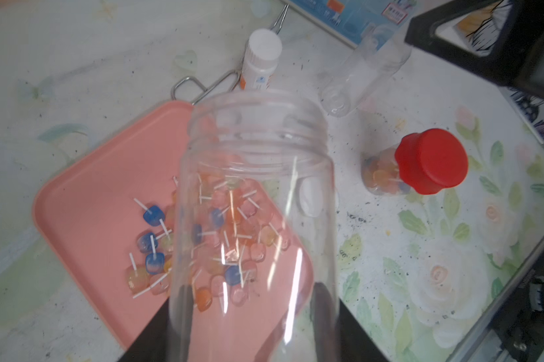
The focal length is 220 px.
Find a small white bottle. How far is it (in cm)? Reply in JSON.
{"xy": [264, 50], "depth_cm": 26.7}
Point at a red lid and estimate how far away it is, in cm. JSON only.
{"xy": [431, 156], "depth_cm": 24.8}
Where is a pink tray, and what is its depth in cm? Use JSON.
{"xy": [85, 211], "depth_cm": 26.6}
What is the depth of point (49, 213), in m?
0.26
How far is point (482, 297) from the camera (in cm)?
33.3
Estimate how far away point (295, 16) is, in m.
0.39
